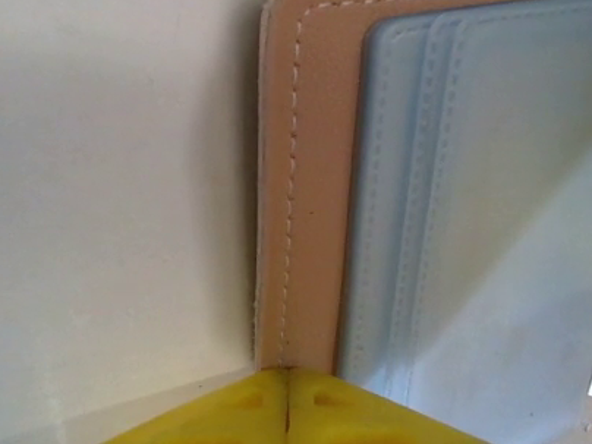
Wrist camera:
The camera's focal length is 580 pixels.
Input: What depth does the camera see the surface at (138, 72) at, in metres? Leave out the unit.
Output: 0.062
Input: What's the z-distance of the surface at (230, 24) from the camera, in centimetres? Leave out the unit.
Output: 6.5
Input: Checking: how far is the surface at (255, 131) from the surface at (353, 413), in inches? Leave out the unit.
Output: 1.5
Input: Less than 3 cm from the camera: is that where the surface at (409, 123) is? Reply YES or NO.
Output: NO.
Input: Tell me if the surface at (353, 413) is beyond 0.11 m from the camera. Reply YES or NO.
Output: NO.
